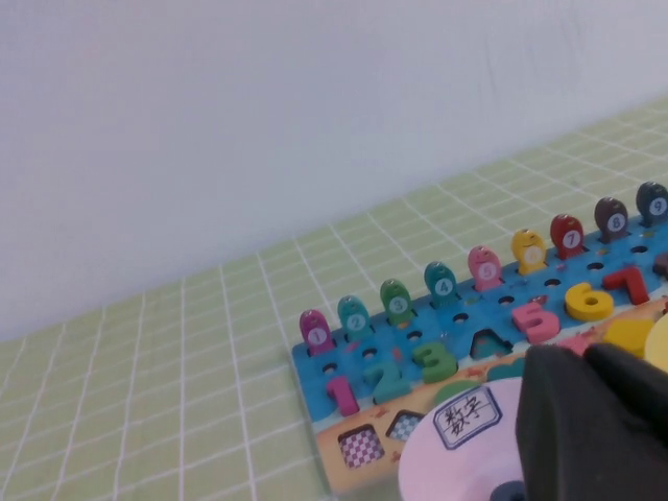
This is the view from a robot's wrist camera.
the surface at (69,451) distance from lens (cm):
51
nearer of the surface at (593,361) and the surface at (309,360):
surface at (593,361)
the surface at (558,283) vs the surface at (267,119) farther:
surface at (267,119)
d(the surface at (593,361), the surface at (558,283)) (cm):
41
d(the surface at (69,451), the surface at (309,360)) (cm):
20
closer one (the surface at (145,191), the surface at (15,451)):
surface at (15,451)
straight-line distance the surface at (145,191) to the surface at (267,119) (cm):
16
